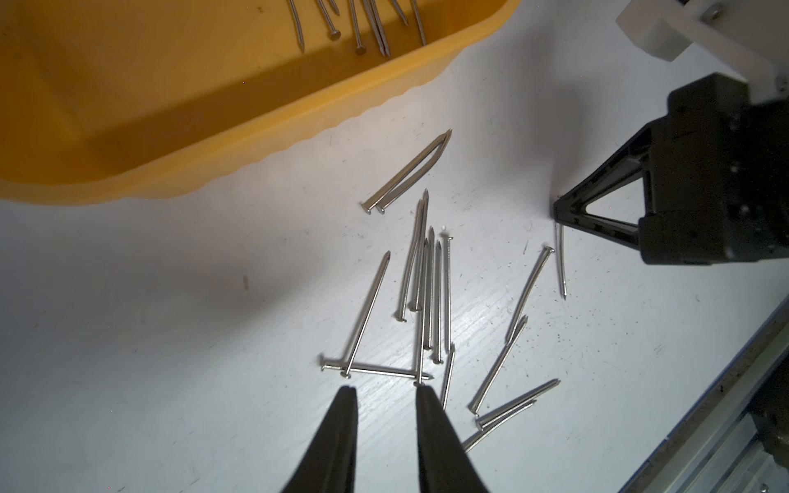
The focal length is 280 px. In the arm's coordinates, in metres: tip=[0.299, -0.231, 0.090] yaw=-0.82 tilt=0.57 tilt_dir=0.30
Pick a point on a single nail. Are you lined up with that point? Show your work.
Single nail: pixel (563, 261)
Going straight down, the gripper lands at: (356, 335)
Error right in the picture ≈ 0.160 m
Error up in the picture ≈ 0.041 m
Picture right, in the arm's axes = (cos(yaw), sin(yaw)) = (cos(-0.82), sin(-0.82)) = (0.682, -0.731)
Picture up, in the arm's axes = (-sin(yaw), cos(yaw)) = (0.731, 0.682)
Move = error right × picture right + error up × picture up = 0.160 × (0.682, -0.731) + 0.041 × (0.731, 0.682) = (0.139, -0.089) m
Target = tip + move = (0.299, -0.231) + (0.139, -0.089) = (0.438, -0.320) m
Length of the move = √(0.139² + (-0.089)²) = 0.165 m
Lined up (within 0.02 m)? 0.165 ≥ 0.02, so no
